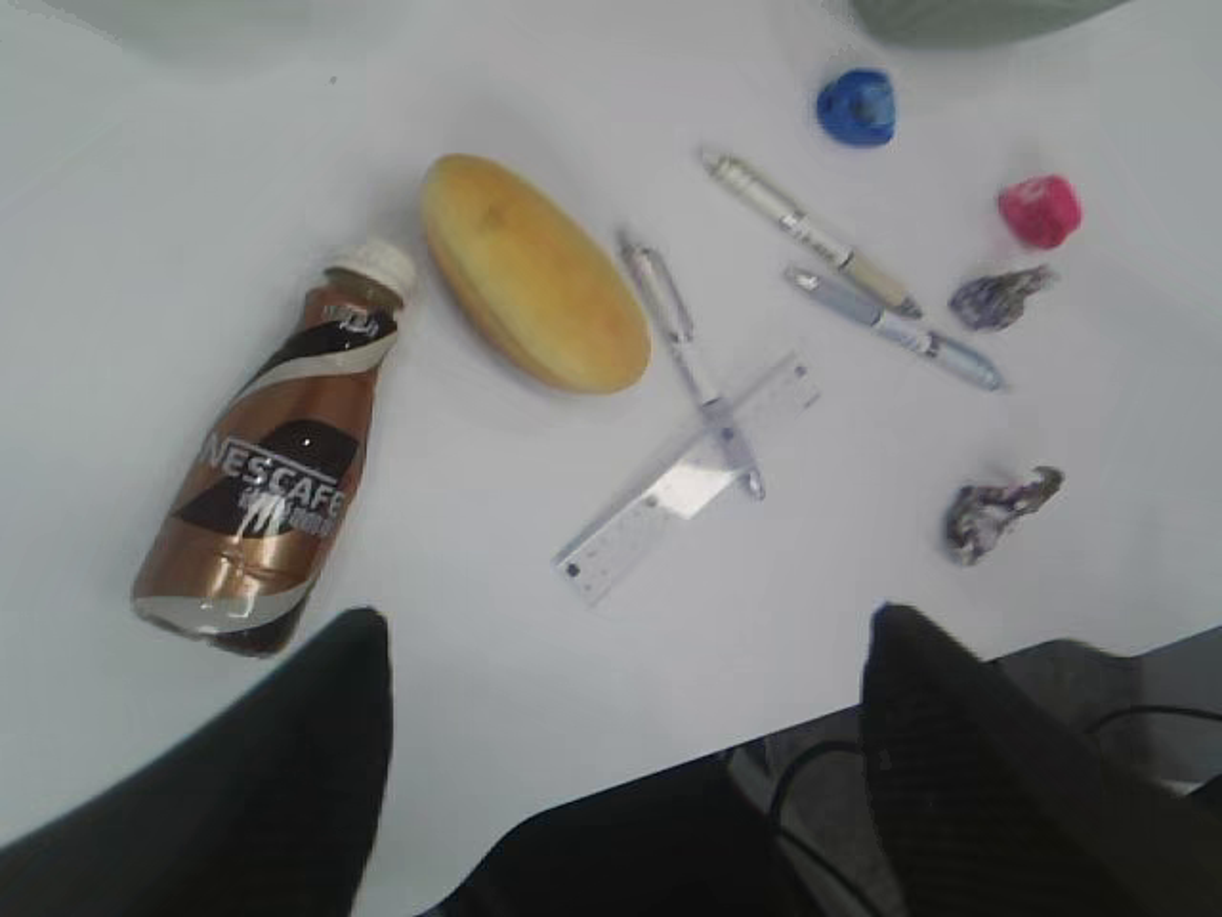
Which way does the bottle at (249, 533) need to move, left or right, to be horizontally centred in the photo?
=> right
in this photo, which way does the bottle at (249, 533) have to slide to end up at the bread at (527, 276): right or left?
=> right
Given that the white pen at (745, 180) won't move, must the bottle at (249, 533) go left or right to reach it?
=> right
Which way, up or down in the image, would the bread at (527, 276) have to slide to end up at the bottle at (249, 533)?
=> down
